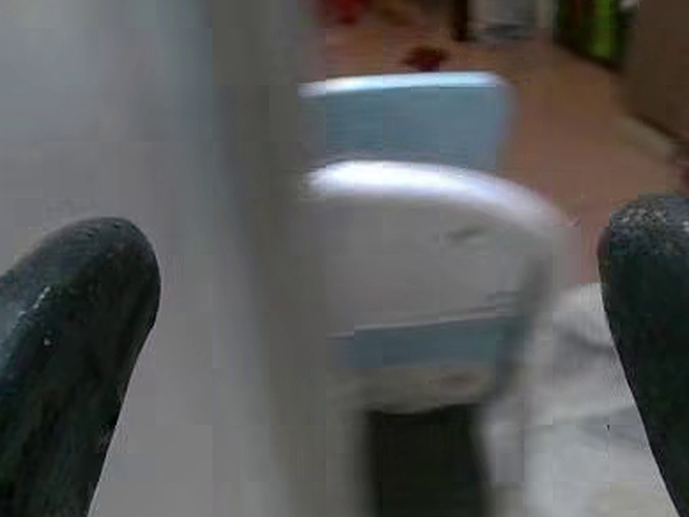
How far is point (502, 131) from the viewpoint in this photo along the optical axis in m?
0.85

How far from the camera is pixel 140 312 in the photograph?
3.75 inches

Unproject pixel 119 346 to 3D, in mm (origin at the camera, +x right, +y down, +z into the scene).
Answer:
(-27, 11, 87)

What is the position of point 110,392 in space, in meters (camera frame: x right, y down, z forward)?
(-0.027, 0.015, 0.084)

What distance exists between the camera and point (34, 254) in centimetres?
8.3

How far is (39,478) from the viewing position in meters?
0.07

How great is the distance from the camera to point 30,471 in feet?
0.21

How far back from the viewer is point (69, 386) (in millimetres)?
72

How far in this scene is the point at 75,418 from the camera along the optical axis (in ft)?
0.24

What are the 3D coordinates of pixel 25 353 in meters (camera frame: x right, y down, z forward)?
(-0.030, 0.009, 0.066)

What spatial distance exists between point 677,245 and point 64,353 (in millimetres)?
69

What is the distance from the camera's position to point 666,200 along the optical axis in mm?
94

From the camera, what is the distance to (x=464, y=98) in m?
0.83
